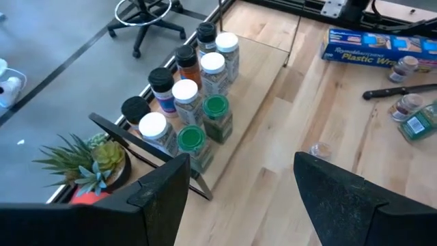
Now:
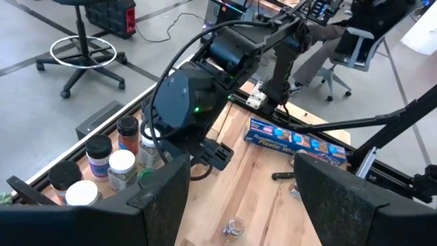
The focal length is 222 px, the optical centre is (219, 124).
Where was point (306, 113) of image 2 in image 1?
[412, 9]
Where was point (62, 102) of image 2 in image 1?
[135, 61]
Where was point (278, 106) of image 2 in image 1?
[367, 8]
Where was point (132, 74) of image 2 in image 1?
[191, 21]
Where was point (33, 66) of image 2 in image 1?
[107, 34]
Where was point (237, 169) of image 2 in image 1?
[317, 92]
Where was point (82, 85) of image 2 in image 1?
[149, 43]
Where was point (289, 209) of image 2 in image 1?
[390, 133]
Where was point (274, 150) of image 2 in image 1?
[364, 65]
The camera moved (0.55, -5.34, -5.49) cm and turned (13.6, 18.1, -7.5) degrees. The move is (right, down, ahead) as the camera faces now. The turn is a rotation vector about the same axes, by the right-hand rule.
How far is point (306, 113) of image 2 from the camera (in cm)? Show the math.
Match in image 1: (412, 9)
Lens distortion: small
With the camera's turn undone = (412, 9) rotated by (-13.6, -18.1, 7.5) degrees = (311, 99)
Parallax in y = 99 - 113 = -14 px
Pixels from centre = 99 - 124 = -25 px
Depth = (focal length · move down - pixels from centre · move ahead) / parallax = (222 · (-5.34) - (-25) · (-5.49)) / (-14) = (-1185.48 - 137.25) / (-14) = -1322.73 / (-14) = 94.5 cm
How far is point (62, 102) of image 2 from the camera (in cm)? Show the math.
Match in image 1: (135, 61)
Lens distortion: small
With the camera's turn undone = (135, 61) rotated by (-13.6, -18.1, 7.5) degrees = (55, 93)
Parallax in y = 93 - 102 = -9 px, too small to triangulate
Estimated depth ≈ 157.2 cm
